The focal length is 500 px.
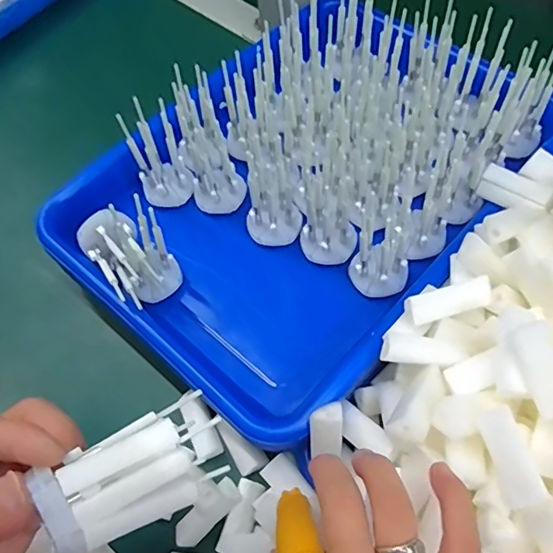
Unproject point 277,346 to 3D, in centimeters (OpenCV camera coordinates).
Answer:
(0.1, 4.7, 33.1)

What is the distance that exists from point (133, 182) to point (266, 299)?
13.5 centimetres

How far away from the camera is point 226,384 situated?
0.316 m

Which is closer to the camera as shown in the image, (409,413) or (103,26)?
(409,413)

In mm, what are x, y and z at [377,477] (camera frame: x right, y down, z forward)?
(45, 88, 211)

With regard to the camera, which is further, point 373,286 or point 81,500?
point 373,286

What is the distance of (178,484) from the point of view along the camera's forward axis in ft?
0.638

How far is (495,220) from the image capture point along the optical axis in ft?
0.969

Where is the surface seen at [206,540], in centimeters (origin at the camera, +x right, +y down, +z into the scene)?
(-4.3, 16.3, 29.4)

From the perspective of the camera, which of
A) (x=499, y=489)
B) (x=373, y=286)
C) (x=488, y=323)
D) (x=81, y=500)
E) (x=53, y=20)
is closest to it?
(x=81, y=500)

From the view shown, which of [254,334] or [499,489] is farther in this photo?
[254,334]

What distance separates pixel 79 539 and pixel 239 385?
151mm

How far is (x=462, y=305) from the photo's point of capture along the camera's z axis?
0.280 metres

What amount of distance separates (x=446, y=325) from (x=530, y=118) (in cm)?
19.0

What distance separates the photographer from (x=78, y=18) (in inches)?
23.48

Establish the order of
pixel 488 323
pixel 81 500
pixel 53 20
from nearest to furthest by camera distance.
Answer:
pixel 81 500 < pixel 488 323 < pixel 53 20

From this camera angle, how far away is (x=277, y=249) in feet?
1.202

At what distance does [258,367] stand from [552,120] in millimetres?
274

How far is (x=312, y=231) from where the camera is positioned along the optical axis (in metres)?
0.349

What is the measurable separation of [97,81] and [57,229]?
0.946ft

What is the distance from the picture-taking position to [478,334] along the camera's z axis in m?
0.279

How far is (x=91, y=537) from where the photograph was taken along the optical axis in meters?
0.177

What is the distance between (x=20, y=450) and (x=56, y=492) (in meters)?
0.023
